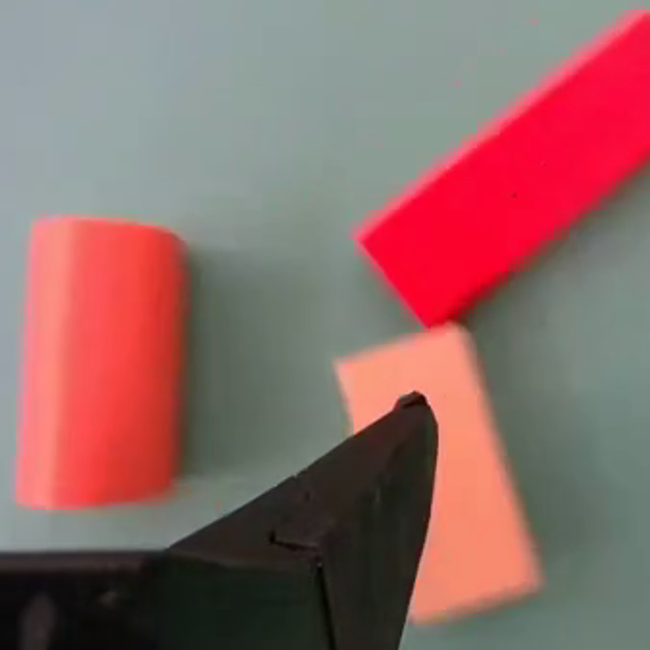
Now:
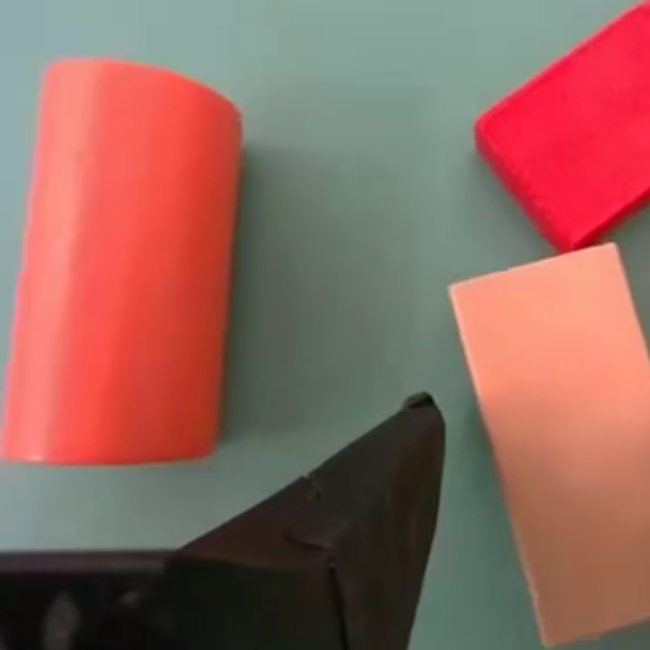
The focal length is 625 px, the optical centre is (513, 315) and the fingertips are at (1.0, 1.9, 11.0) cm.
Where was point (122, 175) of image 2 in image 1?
[95, 303]
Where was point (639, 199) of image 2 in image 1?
[486, 286]
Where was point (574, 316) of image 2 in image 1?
[429, 382]
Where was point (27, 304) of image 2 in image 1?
[34, 393]
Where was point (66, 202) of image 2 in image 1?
[57, 323]
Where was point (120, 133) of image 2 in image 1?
[93, 273]
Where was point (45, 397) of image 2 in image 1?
[49, 459]
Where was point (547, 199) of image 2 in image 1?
[409, 293]
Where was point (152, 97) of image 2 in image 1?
[115, 243]
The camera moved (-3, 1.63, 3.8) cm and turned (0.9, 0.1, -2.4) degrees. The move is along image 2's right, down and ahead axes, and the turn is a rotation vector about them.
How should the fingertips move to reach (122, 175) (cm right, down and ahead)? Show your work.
In image 1: (95, 303)
Lens distortion: small
Corrected for the turn = (95, 303) rotated by (-0.9, -0.1, 2.4) degrees = (94, 295)
Parallax in y = 295 - 175 = 120 px
Pixels from centre = 295 - 315 = -20 px
Depth = (focal length × move down - pixels from centre × move ahead) / parallax = (625 × 1.63 - (-20) × 3.8) / 120 = (1018.75 - (-76)) / 120 = 1094.75 / 120 = 9.1 cm
Right of the camera = (x - centre x) × depth / focal length = (122 - 513) × 9.1 / 625 = -5.7 cm
Down from the camera = (y - centre y) × depth / focal length = (175 - 315) × 9.1 / 625 = -2.0 cm
From the fingertips = (right, down, depth) - fingertips = (-5.7, -2.0, 9.1) - (1.0, 1.9, 11.0) = (-6.7, -3.9, -1.9) cm
Would closing now pinch that exact spot? no
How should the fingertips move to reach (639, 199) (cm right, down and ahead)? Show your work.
In image 1: (486, 286)
Lens distortion: small
Corrected for the turn = (486, 286) rotated by (-0.9, -0.1, 2.4) degrees = (486, 295)
Parallax in x = 486 - 639 = -153 px
Pixels from centre = 486 - 513 = -27 px
Depth = (focal length × move right - pixels from centre × move ahead) / parallax = (625 × (-3) - (-27) × 3.8) / (-153) = (-1875 - (-102.6)) / (-153) = -1772.4 / (-153) = 11.6 cm
Right of the camera = (x - centre x) × depth / focal length = (639 - 513) × 11.6 / 625 = 2.3 cm
Down from the camera = (y - centre y) × depth / focal length = (199 - 315) × 11.6 / 625 = -2.2 cm
From the fingertips = (right, down, depth) - fingertips = (2.3, -2.2, 11.6) - (1.0, 1.9, 11.0) = (1.3, -4.1, 0.6) cm
Would closing now pinch that exact spot? no
